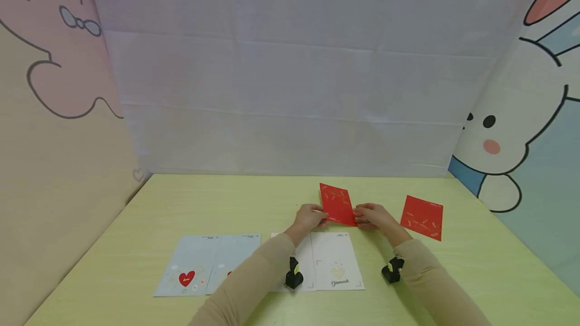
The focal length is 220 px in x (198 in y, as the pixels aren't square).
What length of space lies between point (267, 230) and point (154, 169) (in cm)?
42.0

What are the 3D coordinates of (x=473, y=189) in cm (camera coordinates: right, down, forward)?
(54.2, 8.9, 64.1)

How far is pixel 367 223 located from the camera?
544 millimetres

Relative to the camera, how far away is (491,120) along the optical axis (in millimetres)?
593

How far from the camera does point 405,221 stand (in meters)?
0.559

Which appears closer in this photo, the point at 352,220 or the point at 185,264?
the point at 185,264

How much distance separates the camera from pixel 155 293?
0.403 m

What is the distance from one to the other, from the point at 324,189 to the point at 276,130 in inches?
8.79

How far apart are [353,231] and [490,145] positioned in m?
0.467

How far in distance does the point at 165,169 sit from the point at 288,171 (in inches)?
14.83

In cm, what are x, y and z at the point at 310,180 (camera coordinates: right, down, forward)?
(5.9, 5.7, 65.1)

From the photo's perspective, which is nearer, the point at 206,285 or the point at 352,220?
the point at 206,285

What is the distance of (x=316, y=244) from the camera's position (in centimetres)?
49.8

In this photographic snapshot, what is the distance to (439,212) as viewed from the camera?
22.88 inches

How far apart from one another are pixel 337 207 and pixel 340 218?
3.6 centimetres

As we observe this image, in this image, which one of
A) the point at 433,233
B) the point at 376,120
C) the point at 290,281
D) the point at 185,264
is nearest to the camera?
the point at 290,281

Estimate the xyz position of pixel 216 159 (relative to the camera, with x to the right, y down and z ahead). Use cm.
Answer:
(-21.9, -1.1, 63.0)

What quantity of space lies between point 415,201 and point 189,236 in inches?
23.69

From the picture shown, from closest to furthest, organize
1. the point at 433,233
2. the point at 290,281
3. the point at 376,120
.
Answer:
the point at 290,281 < the point at 433,233 < the point at 376,120

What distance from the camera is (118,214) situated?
1.789 feet

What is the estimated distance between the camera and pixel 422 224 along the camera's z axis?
1.799 ft

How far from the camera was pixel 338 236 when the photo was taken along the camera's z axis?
0.515 m

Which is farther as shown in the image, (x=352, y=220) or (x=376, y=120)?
(x=376, y=120)
